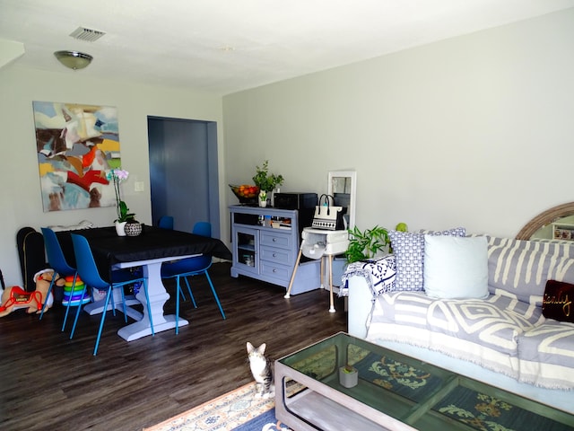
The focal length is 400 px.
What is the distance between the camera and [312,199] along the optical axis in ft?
14.7

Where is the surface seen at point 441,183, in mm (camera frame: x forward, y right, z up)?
(3453, 1352, 278)

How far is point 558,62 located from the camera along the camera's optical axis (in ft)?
9.08

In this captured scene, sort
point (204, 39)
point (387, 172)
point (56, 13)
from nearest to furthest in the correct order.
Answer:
1. point (56, 13)
2. point (204, 39)
3. point (387, 172)

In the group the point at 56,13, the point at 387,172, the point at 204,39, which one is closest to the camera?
the point at 56,13

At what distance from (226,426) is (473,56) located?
3.21 meters

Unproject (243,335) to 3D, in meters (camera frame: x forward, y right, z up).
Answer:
(3.30, -0.36, -1.00)

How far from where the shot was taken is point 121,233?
3650mm

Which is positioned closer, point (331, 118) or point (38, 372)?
point (38, 372)

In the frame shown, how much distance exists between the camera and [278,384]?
2.09m

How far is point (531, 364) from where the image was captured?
211 centimetres

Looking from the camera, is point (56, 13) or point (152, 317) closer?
point (56, 13)

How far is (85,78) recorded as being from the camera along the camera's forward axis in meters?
4.56

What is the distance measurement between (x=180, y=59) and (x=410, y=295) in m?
3.02

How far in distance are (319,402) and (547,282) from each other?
5.36ft

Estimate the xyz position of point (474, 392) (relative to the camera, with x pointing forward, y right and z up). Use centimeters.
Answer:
(179, 85, -80)

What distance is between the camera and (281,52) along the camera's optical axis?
12.0 feet

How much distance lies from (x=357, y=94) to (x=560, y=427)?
3281 millimetres

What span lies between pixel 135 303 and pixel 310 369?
2.60 meters

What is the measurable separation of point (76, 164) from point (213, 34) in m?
2.44

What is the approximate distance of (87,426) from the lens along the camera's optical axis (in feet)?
7.02

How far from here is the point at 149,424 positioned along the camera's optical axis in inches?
84.5
